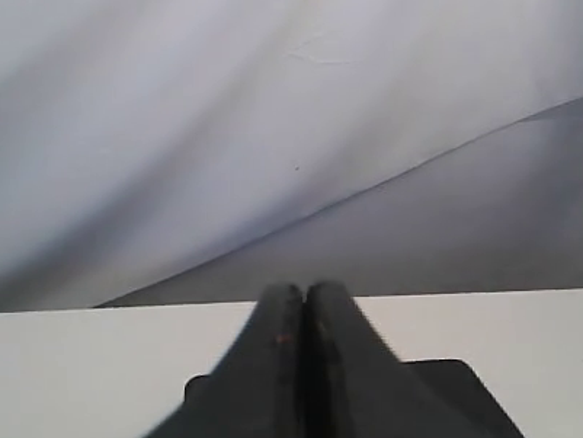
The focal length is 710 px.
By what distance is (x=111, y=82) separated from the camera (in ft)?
2.998

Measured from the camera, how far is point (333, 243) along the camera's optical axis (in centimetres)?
106.6

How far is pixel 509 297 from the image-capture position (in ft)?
2.557

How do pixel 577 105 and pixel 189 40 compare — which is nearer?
pixel 189 40

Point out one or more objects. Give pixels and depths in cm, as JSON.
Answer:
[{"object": "case", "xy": [460, 386], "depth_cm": 51.9}]

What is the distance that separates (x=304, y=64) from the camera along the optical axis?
37.65 inches

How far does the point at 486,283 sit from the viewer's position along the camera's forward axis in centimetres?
113.1

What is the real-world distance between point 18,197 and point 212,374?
0.930 metres

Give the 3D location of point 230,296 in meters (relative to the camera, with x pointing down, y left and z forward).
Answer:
(0.114, 0.090, 1.071)

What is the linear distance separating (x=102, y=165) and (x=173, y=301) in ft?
0.768

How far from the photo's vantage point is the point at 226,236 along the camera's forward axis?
1.026 m

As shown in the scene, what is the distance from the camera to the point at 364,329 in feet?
0.326

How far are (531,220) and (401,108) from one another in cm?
28.2

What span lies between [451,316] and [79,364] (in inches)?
14.19

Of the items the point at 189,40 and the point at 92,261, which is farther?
the point at 92,261

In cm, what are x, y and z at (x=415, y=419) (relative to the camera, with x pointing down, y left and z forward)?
(2.1, -1.3, 7.6)

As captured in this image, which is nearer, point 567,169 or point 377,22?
point 377,22

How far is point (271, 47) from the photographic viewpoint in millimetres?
938
